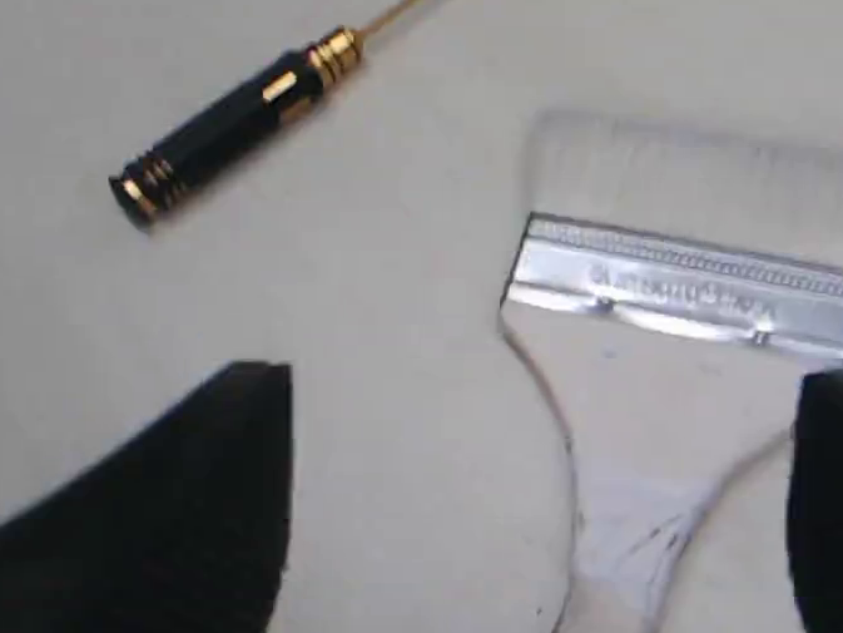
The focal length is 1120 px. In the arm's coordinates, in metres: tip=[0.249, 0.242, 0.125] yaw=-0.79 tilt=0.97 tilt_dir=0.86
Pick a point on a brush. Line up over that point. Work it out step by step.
Brush: pixel (687, 285)
Going straight down, the gripper lands: below the picture
Error right in the picture ≈ 0.024 m
Error up in the picture ≈ 0.104 m
Picture right, in the arm's axes = (cos(yaw), sin(yaw)) = (cos(-0.79), sin(-0.79)) = (0.704, -0.710)
Picture up, in the arm's axes = (-sin(yaw), cos(yaw)) = (0.710, 0.704)
Move = error right × picture right + error up × picture up = 0.024 × (0.704, -0.710) + 0.104 × (0.710, 0.704) = (0.091, 0.056) m
Target = tip + move = (0.249, 0.242) + (0.091, 0.056) = (0.340, 0.298) m
Length of the move = √(0.091² + 0.056²) = 0.107 m
Lined up before the move (within 0.02 m)? 0.107 ≥ 0.02, so no
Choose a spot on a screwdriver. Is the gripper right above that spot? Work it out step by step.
Screwdriver: pixel (248, 115)
Going straight down, the gripper lands: below the picture
Error right in the picture ≈ -0.101 m
Error up in the picture ≈ 0.159 m
Picture right, in the arm's axes = (cos(yaw), sin(yaw)) = (cos(-0.79), sin(-0.79)) = (0.704, -0.710)
Picture up, in the arm's axes = (-sin(yaw), cos(yaw)) = (0.710, 0.704)
Move = error right × picture right + error up × picture up = -0.101 × (0.704, -0.710) + 0.159 × (0.710, 0.704) = (0.042, 0.184) m
Target = tip + move = (0.249, 0.242) + (0.042, 0.184) = (0.291, 0.426) m
Length of the move = √(0.042² + 0.184²) = 0.189 m
Lined up (within 0.02 m)? 0.189 ≥ 0.02, so no
